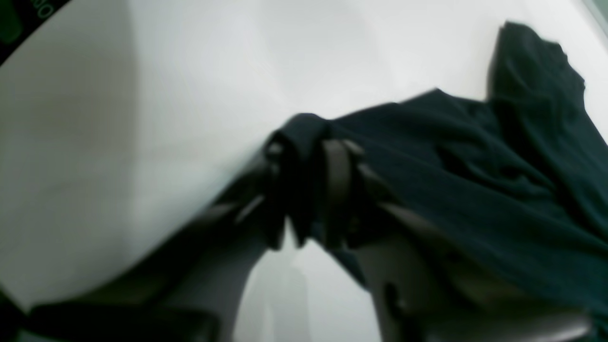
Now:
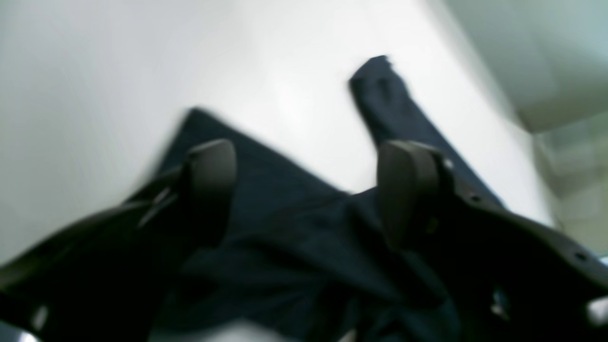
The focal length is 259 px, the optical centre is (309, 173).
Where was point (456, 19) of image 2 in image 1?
out of view
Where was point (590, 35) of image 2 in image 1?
out of view
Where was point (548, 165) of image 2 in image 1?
out of view
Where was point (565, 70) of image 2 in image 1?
out of view
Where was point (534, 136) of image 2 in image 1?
out of view
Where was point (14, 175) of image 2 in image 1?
[251, 313]
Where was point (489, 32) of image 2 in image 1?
out of view
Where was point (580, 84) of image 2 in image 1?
out of view
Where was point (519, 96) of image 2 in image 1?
out of view
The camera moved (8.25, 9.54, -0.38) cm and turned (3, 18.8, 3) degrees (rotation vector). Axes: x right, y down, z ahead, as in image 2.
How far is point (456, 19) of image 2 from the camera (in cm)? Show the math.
Match in image 1: out of view, so can't triangulate
Estimated depth ≈ 60.8 cm
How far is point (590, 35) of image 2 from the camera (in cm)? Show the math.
Match in image 1: out of view, so can't triangulate
Estimated depth ≈ 54.4 cm
